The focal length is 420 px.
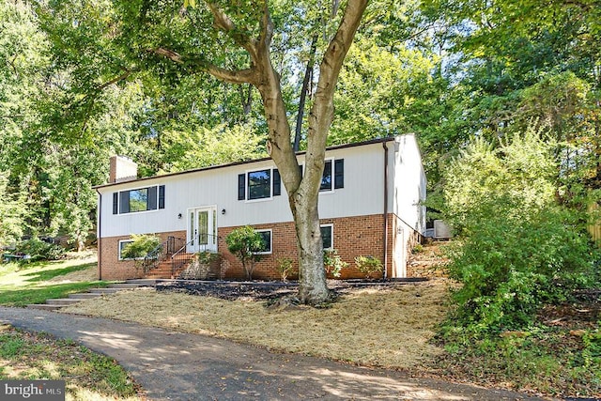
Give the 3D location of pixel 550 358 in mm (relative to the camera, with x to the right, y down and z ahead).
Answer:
(3516, 2217, 5848)

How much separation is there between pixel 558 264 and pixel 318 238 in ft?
16.6

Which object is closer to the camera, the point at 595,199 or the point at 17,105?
the point at 595,199

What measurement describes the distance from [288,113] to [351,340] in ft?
82.2

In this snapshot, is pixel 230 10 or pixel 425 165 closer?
pixel 230 10

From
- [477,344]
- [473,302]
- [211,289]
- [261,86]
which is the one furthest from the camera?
[211,289]

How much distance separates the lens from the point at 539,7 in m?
9.03

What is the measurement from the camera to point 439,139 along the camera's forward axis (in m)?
22.6

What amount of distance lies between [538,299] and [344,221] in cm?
780

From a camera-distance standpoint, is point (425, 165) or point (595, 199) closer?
point (595, 199)

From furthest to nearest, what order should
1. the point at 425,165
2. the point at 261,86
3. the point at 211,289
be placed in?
the point at 425,165
the point at 211,289
the point at 261,86

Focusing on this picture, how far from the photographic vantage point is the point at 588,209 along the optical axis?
953 centimetres

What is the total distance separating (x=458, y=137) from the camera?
2302cm

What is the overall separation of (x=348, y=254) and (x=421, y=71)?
46.8 ft

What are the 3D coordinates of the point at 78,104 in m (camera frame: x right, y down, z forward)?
(-6.34, -2.73, 11.88)

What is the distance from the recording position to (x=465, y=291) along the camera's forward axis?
24.5ft

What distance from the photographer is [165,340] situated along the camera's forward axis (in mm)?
7734

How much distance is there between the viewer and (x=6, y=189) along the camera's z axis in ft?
89.5

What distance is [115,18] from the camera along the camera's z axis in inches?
469

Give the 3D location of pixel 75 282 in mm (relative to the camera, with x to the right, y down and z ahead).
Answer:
(-10200, 3705, 18875)

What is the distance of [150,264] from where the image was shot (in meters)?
17.9

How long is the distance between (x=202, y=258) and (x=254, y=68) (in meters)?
9.08

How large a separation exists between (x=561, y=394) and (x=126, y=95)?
19705 mm
